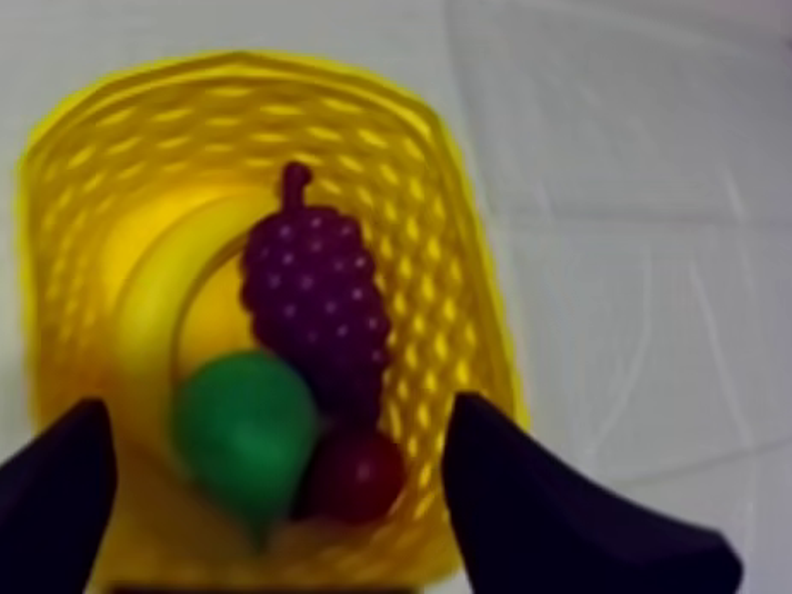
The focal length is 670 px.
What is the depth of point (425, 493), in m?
0.259
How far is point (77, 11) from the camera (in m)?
0.366
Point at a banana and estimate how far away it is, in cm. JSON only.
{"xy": [151, 293], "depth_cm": 30.1}
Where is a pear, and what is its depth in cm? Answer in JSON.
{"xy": [242, 432], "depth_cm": 25.4}
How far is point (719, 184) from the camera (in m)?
0.443
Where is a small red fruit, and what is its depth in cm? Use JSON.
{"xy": [360, 475], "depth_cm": 25.3}
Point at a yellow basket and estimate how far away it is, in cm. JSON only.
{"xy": [224, 103], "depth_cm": 27.8}
